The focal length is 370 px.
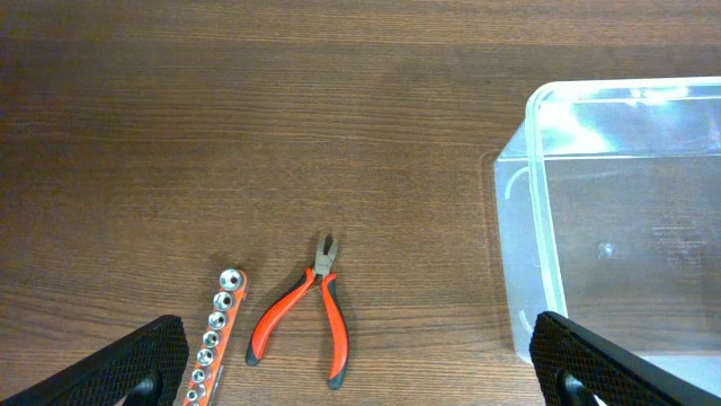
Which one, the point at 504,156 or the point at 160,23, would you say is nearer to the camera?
the point at 504,156

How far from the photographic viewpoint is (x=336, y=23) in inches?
14.05

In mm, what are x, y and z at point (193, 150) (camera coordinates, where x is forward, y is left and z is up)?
(323, 149, 47)

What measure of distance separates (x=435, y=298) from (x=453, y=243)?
0.153ft

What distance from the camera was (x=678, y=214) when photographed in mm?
301

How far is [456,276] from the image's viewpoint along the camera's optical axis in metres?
0.291

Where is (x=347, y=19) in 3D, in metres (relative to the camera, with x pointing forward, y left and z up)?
(0.358, 0.014, 0.181)

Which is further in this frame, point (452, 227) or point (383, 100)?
point (383, 100)

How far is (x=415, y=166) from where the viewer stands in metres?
0.316

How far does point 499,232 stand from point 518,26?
0.207 metres

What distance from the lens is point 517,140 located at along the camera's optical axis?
0.248m

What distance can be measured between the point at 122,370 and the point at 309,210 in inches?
9.36

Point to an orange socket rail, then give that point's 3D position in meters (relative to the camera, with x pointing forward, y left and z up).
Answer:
[214,337], at (0.266, 0.107, -0.098)

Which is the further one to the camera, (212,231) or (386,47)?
(386,47)

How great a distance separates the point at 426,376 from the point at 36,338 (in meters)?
0.303

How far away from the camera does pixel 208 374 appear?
0.261 meters

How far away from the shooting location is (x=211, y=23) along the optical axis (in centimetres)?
36.0

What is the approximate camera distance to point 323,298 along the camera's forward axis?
0.277 meters
